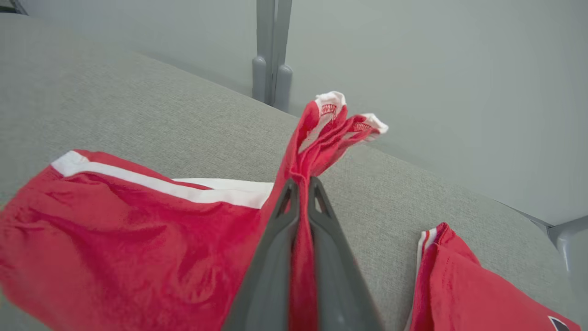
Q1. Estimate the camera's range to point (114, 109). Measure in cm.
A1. 27.2 cm

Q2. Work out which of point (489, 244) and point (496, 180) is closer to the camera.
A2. point (489, 244)

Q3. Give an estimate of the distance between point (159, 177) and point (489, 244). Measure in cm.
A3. 38.6 cm

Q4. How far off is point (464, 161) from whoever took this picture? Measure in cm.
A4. 59.2 cm

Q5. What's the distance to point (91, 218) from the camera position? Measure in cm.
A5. 16.4 cm

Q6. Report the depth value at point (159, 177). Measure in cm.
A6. 21.1 cm

